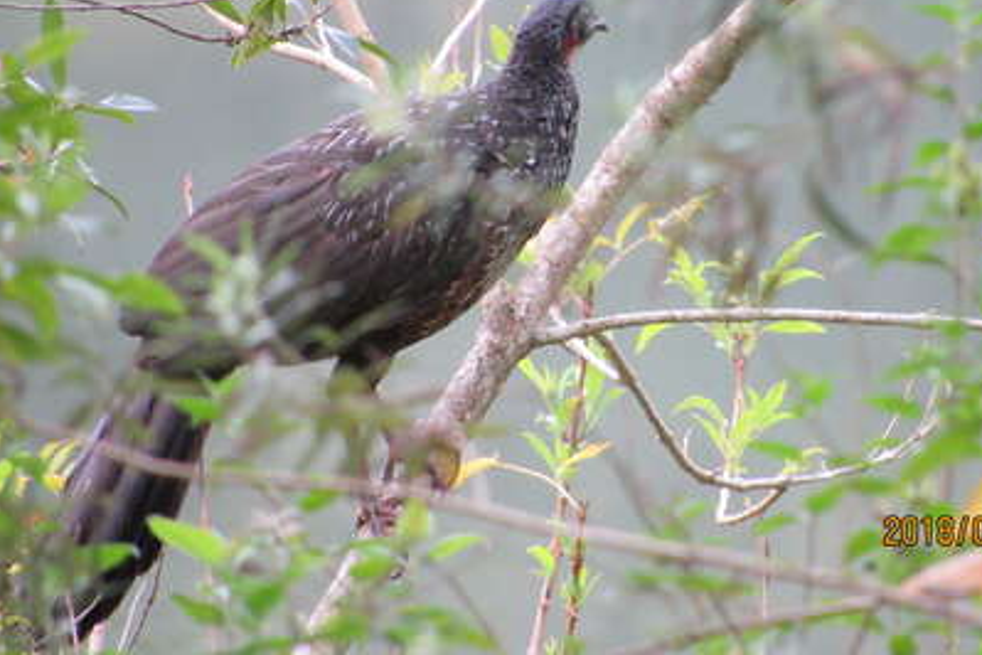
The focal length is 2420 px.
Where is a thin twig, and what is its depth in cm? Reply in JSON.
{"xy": [729, 476], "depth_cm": 207.0}
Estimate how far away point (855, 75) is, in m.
1.254
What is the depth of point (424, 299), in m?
2.359
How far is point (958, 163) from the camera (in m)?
1.289
